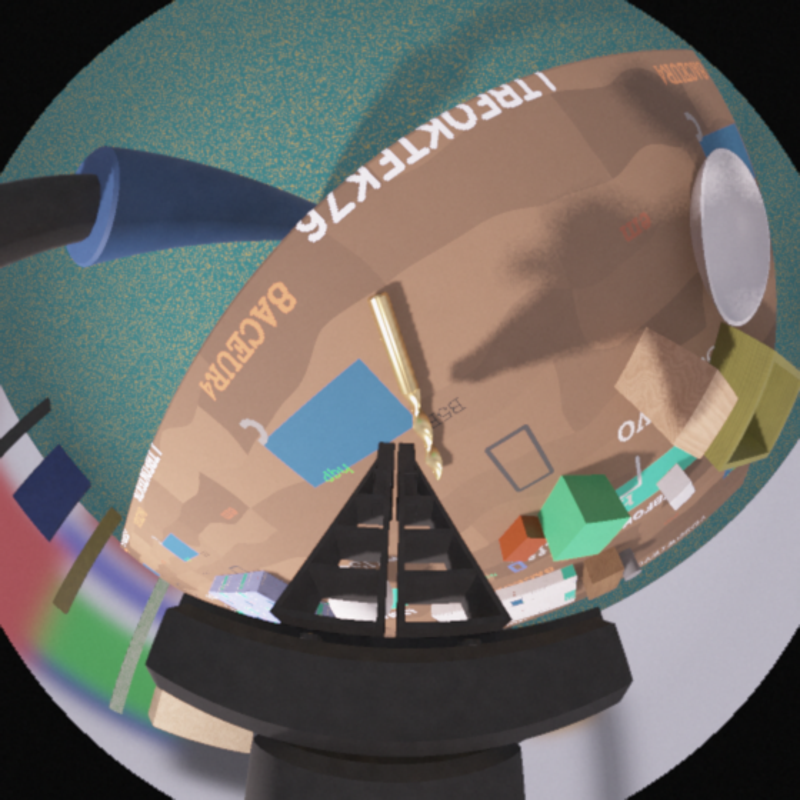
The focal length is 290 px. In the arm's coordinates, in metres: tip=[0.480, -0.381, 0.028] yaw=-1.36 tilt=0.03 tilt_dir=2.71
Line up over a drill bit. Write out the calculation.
Drill bit: at (405, 373)
Where the gripper would land: (399, 405)
Offset right in the picture ≈ 0.002 m
Offset up in the picture ≈ 0.025 m
Picture right, in the arm's axes = (cos(yaw), sin(yaw)) = (cos(-1.36), sin(-1.36)) = (0.209, -0.978)
Picture up, in the arm's axes = (-sin(yaw), cos(yaw)) = (0.978, 0.209)
Move = offset right * picture right + offset up * picture up = 0.002 * (0.209, -0.978) + 0.025 * (0.978, 0.209) = (0.025, 0.003) m
Target = tip + move = (0.480, -0.381) + (0.025, 0.003) = (0.505, -0.378) m
Distance to move = sqrt(0.025^2 + 0.003^2) = 0.025 m
Lined up before the move (within 0.02 m)? 0.025 >= 0.02, so no
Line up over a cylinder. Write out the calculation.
Cylinder: at (629, 565)
Where the gripper would land: (399, 405)
Offset right in the picture ≈ 0.324 m
Offset up in the picture ≈ -0.228 m
Picture right, in the arm's axes = (cos(yaw), sin(yaw)) = (cos(-1.36), sin(-1.36)) = (0.209, -0.978)
Picture up, in the arm's axes = (-sin(yaw), cos(yaw)) = (0.978, 0.209)
Move = offset right * picture right + offset up * picture up = 0.324 * (0.209, -0.978) + (-0.228) * (0.978, 0.209) = (-0.155, -0.365) m
Target = tip + move = (0.480, -0.381) + (-0.155, -0.365) = (0.325, -0.746) m
Distance to move = sqrt((-0.155)^2 + (-0.365)^2) = 0.397 m
Lined up before the move (within 0.02 m)? 0.397 >= 0.02, so no
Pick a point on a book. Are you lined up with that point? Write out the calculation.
Book: at (525, 596)
Where the gripper would land: (399, 405)
Offset right in the picture ≈ 0.174 m
Offset up in the picture ≈ -0.273 m
Picture right, in the arm's axes = (cos(yaw), sin(yaw)) = (cos(-1.36), sin(-1.36)) = (0.209, -0.978)
Picture up, in the arm's axes = (-sin(yaw), cos(yaw)) = (0.978, 0.209)
Move = offset right * picture right + offset up * picture up = 0.174 * (0.209, -0.978) + (-0.273) * (0.978, 0.209) = (-0.231, -0.227) m
Target = tip + move = (0.480, -0.381) + (-0.231, -0.227) = (0.249, -0.608) m
Distance to move = sqrt((-0.231)^2 + (-0.227)^2) = 0.324 m
Lined up (within 0.02 m)? 0.324 >= 0.02, so no
